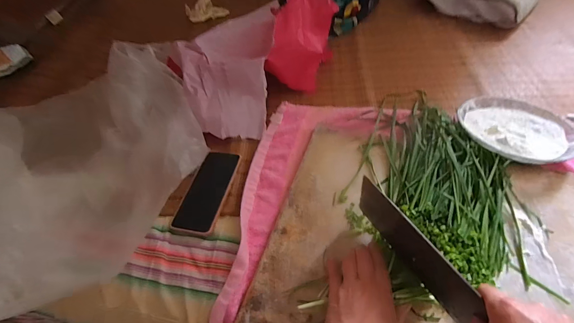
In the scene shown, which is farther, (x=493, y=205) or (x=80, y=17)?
(x=80, y=17)

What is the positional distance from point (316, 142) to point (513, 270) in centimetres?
34.2

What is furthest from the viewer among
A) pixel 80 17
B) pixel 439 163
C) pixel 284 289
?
pixel 80 17

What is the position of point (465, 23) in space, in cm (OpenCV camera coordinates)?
(48.2, -37.2, 75.5)

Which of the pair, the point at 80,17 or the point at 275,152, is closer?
the point at 275,152

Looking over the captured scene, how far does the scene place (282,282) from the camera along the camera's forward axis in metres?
0.405

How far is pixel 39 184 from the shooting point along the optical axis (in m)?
0.462

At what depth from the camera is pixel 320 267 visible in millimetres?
411

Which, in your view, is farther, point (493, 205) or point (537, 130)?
point (537, 130)

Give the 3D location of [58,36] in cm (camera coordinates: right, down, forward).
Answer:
(-63.7, -34.8, 80.8)

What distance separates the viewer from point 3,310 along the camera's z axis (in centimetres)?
34.5

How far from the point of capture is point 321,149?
51.5 cm

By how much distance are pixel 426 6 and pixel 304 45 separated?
47.8cm

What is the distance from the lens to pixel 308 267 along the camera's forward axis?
41.3cm

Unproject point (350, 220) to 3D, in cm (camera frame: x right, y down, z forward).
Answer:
(9.8, 9.1, 44.0)

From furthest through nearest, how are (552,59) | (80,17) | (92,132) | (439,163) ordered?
(80,17), (552,59), (92,132), (439,163)

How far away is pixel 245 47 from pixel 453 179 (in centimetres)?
50.2

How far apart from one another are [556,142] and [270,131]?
48.9 cm

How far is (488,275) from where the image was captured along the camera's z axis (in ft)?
1.189

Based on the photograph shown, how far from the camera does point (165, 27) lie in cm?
82.0

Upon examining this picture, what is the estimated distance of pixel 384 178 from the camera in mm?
467

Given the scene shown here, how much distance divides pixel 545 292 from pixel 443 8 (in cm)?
72.3

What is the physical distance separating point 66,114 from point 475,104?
0.815 metres
